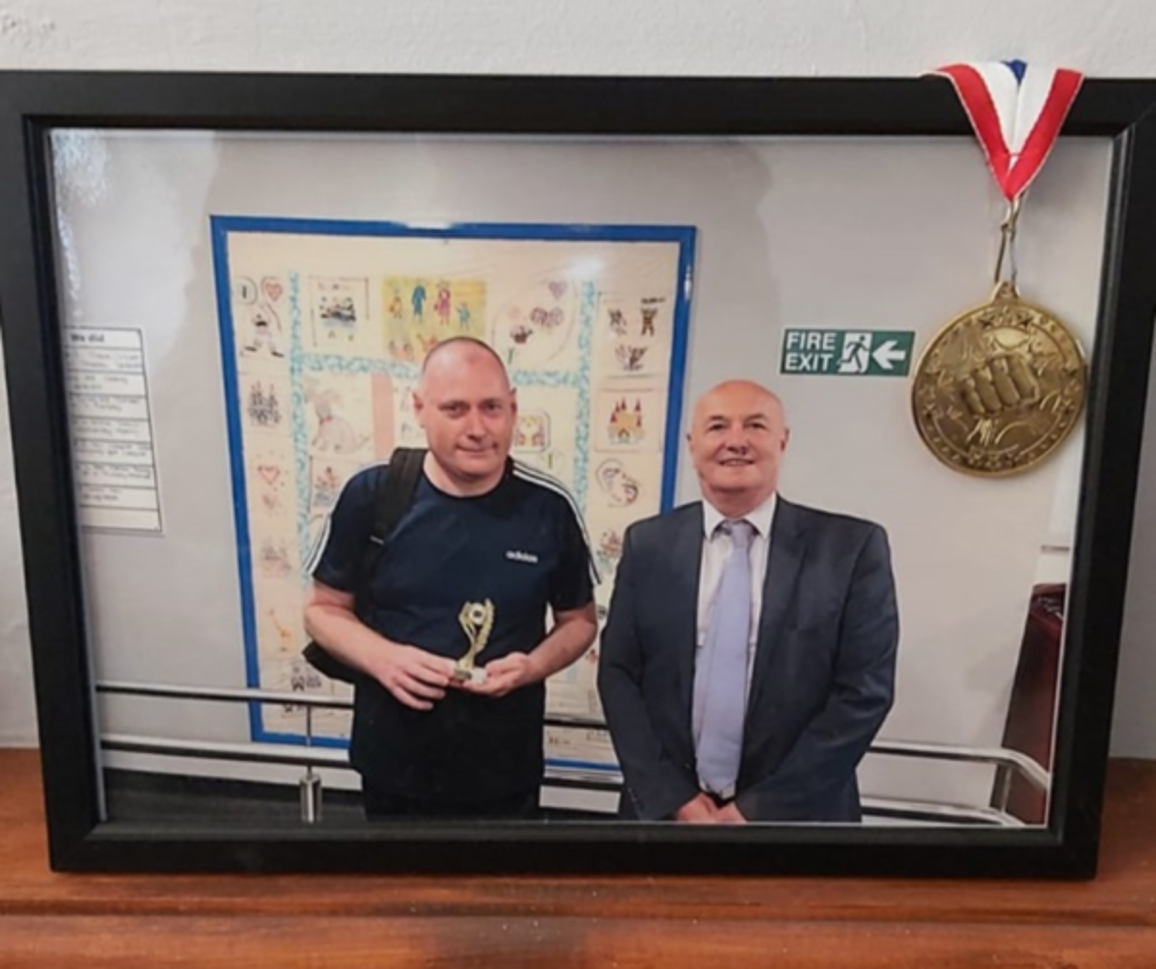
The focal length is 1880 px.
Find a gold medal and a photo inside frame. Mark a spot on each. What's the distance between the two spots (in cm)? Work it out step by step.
Gold medal: pixel (998, 386), depth ~ 52.9 cm
Photo inside frame: pixel (605, 376), depth ~ 53.1 cm
Difference across the image ~ 11.1 cm
Depth difference = 53.1 - 52.9 = 0.2 cm
Distance = sqrt(difference across the image**2 + depth difference**2) = sqrt(11.1**2 + 0.2**2) = 11.1 cm
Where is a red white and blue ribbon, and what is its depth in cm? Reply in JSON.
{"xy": [1014, 114], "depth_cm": 51.3}
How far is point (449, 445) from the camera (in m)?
0.534
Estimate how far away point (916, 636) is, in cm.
54.9
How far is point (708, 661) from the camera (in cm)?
54.6
